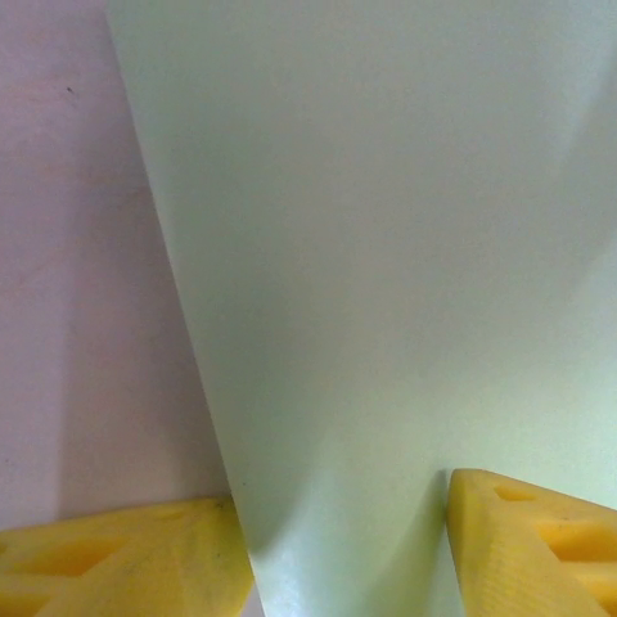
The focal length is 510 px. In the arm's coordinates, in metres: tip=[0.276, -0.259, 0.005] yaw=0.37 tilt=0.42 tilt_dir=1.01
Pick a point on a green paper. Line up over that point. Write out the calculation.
Green paper: pixel (391, 180)
Going straight down, the gripper lands at: (321, 495)
Gap right in the image ≈ 0.009 m
Gap up in the image ≈ 0.056 m
Image right, in the arm's axes = (cos(yaw), sin(yaw)) = (cos(0.37), sin(0.37)) = (0.932, 0.362)
Image up, in the arm's axes = (-sin(yaw), cos(yaw)) = (-0.362, 0.932)
Move = gap right · image right + gap up · image up = 0.009 · (0.932, 0.362) + 0.056 · (-0.362, 0.932) = (-0.012, 0.055) m
Target = tip + move = (0.276, -0.259) + (-0.012, 0.055) = (0.264, -0.204) m
Distance to move = √((-0.012)² + 0.055²) = 0.056 m
Lined up already (within 0.02 m)? 0.056 ≥ 0.02, so no
